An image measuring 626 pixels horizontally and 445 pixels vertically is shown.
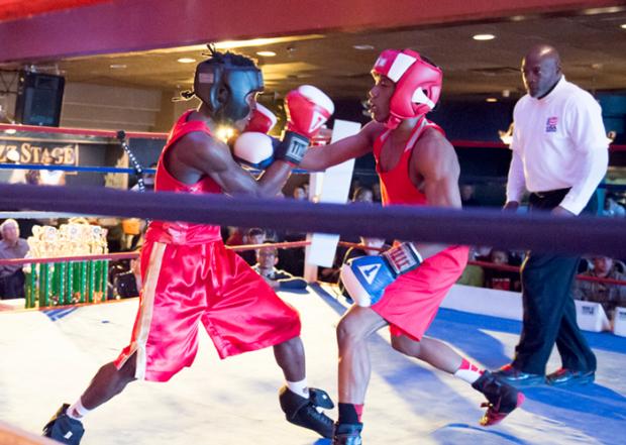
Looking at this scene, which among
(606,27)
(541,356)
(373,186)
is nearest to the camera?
(541,356)

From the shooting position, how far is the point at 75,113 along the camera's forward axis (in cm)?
1207

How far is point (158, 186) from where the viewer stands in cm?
192

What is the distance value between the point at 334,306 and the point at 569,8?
1751 mm

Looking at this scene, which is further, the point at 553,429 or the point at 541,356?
the point at 541,356

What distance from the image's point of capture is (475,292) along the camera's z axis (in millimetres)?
4000

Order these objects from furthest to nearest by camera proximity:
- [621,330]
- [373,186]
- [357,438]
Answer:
[373,186]
[621,330]
[357,438]

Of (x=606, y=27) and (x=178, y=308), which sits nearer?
(x=178, y=308)

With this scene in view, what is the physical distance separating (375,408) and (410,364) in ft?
1.74

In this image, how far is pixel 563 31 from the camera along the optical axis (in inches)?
265

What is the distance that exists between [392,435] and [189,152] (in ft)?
2.89

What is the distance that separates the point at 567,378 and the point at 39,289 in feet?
7.47

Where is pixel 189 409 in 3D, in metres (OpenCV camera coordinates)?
(-0.34, 0.51, 2.30)

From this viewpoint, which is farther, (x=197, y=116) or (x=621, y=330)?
(x=621, y=330)

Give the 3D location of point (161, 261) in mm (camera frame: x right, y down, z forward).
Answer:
(-343, 89, 1911)

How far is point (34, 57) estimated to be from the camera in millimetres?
7695

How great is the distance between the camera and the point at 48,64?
377 inches

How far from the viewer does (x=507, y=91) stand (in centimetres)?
1121

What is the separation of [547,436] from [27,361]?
1.65 m

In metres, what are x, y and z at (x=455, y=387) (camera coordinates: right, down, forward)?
(0.44, 0.51, 2.60)

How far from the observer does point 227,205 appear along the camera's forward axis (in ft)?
2.19

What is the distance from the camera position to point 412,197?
1955 mm

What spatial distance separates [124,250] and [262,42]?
268cm
